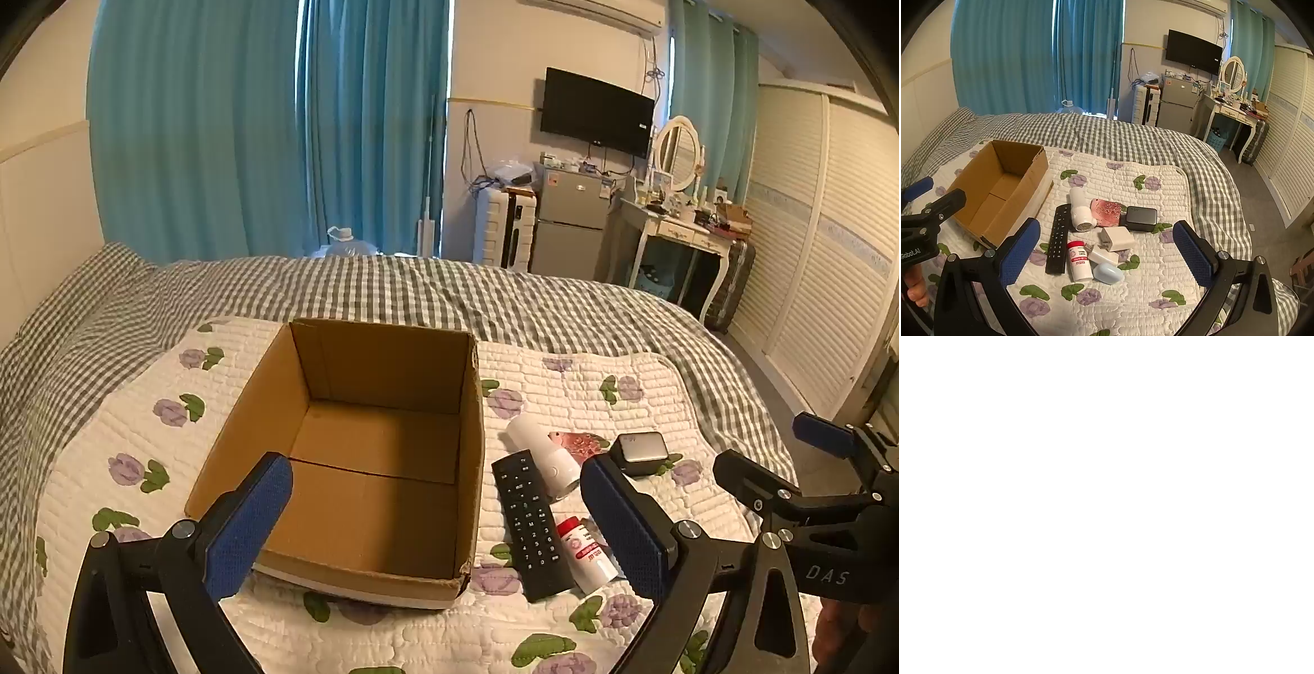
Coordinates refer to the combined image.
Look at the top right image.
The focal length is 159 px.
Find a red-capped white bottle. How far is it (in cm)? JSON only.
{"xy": [1078, 261], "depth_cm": 24.1}
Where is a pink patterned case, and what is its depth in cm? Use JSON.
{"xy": [1106, 208], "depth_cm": 35.0}
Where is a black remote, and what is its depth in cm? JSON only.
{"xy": [1057, 238], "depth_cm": 26.9}
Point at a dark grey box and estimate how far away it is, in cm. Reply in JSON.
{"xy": [1141, 218], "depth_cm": 31.1}
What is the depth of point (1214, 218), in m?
0.296
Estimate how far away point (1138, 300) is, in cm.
20.0
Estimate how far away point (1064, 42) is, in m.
1.586
